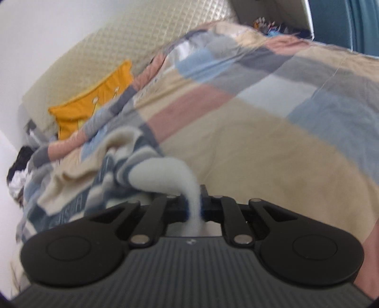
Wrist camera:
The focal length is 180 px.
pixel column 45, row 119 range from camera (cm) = 97
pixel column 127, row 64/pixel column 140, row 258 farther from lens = pixel column 127, row 64
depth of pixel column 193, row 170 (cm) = 32
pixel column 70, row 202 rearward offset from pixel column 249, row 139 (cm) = 9
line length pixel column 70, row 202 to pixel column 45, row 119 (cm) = 100
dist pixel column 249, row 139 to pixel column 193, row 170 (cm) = 12
